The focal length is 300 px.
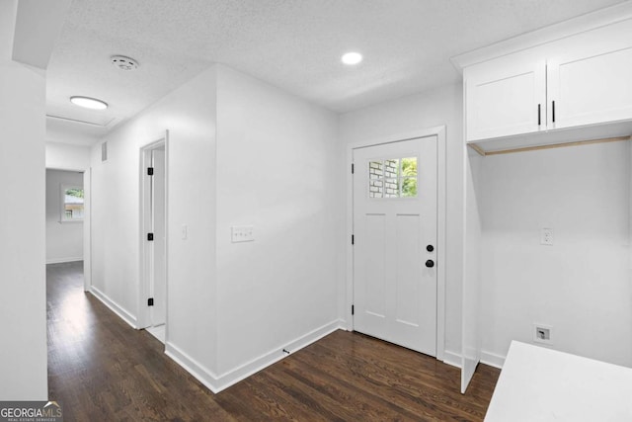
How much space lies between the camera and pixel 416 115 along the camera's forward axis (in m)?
2.88

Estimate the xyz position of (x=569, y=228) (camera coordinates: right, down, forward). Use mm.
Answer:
(1896, 133, 2227)

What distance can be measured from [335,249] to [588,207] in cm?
224

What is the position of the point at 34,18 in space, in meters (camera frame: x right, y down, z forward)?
(-1.07, -0.73, 1.12)

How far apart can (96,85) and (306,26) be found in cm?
214

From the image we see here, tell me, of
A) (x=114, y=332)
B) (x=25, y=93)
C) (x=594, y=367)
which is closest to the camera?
(x=594, y=367)

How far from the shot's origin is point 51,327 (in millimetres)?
3455

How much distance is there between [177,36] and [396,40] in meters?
1.46

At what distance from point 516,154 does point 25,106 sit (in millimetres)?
3169

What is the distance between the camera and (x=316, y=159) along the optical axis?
3223mm

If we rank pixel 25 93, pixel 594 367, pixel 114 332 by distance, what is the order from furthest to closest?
pixel 114 332 > pixel 25 93 > pixel 594 367

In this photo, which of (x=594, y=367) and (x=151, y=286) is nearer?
(x=594, y=367)

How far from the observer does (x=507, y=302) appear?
250cm

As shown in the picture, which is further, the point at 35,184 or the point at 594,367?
the point at 35,184

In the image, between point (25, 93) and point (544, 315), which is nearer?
point (25, 93)

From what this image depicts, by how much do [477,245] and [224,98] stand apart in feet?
7.84

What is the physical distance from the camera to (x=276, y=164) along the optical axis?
2.76 meters

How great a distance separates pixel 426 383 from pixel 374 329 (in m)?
0.89

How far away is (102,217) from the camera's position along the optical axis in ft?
14.4

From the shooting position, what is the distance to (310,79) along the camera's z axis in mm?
2627

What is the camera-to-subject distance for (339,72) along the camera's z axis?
2492mm

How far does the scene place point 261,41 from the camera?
6.65 ft

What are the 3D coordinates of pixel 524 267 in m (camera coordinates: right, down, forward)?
(1.70, 0.46, 2.42)
